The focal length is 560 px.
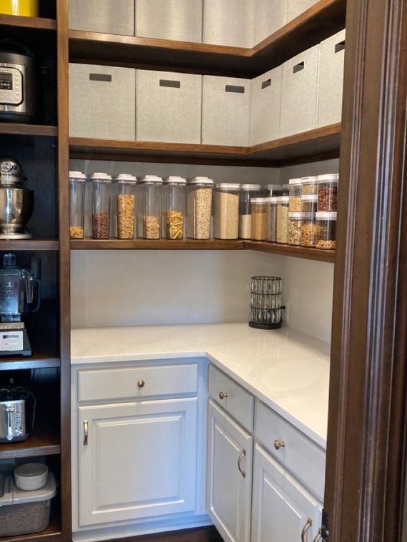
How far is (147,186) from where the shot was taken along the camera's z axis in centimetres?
249

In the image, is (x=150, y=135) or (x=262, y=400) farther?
(x=150, y=135)

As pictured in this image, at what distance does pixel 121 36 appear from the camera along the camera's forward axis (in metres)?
2.24

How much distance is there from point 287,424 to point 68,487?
3.41 ft

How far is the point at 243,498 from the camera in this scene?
2.04 m

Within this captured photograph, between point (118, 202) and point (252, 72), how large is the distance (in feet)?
3.09

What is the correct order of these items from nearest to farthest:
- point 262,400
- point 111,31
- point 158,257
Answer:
point 262,400
point 111,31
point 158,257

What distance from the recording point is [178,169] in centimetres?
276

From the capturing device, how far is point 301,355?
2.28 meters

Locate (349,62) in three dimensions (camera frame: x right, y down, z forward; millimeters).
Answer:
(235, -336, 912)

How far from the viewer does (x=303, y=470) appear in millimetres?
1597

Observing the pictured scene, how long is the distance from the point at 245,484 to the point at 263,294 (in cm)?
105

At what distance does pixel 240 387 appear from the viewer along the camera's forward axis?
2.05m

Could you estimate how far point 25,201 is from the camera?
2.18 m

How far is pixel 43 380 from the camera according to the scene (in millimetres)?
2574

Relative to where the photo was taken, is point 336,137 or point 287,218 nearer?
point 336,137

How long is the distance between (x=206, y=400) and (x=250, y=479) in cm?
49

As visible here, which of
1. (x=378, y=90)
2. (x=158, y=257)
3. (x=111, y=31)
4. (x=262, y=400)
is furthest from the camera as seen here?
(x=158, y=257)

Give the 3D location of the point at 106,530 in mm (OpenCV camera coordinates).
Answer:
(-428, 1140, 2426)

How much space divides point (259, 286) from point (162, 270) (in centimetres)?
50

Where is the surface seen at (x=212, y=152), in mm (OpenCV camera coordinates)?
(39, -528, 2501)

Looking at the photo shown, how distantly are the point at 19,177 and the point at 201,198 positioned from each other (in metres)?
0.78

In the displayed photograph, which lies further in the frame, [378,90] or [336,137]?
[336,137]
